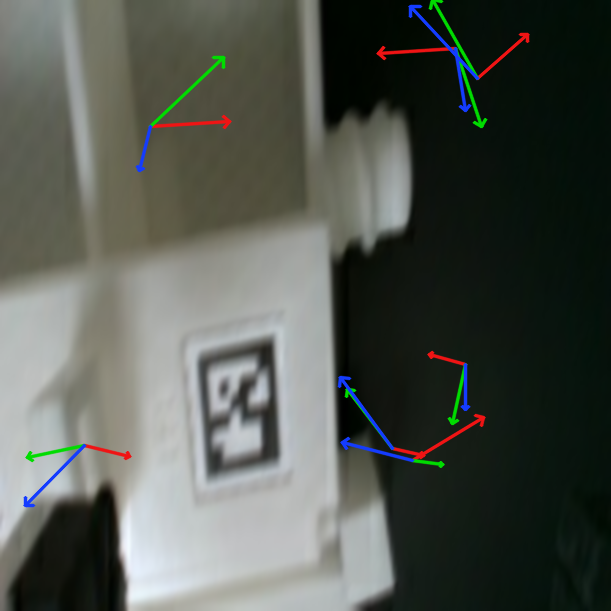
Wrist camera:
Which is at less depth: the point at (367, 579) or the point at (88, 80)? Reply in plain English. Checking the point at (367, 579) against the point at (88, 80), the one with less depth is the point at (88, 80).
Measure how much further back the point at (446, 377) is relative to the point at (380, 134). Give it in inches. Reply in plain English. The point at (446, 377) is more remote from the camera than the point at (380, 134) by 2.1 in.
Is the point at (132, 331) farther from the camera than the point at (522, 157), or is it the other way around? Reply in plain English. Out of the point at (132, 331) and the point at (522, 157), the one further from the camera is the point at (522, 157).
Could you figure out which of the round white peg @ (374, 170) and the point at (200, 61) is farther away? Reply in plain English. Between the point at (200, 61) and the round white peg @ (374, 170), the one that lies farther from the camera is the point at (200, 61).
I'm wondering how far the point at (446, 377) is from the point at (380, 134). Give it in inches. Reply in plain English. Going straight from the point at (380, 134) to the point at (446, 377) covers 3.1 in.
